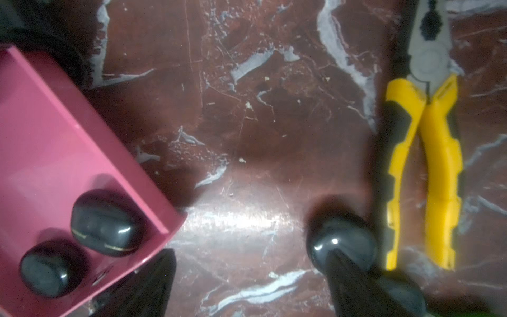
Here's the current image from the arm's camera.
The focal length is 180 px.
Measured along the approach axis, the fingertips are short of the pliers at (421, 94) by 4.9 centimeters.
According to the wrist camera, the pliers at (421, 94) sits relative to the claw's center line at 7.1 centimeters up.
The lateral correction needed for the pliers at (421, 94) is to the right.
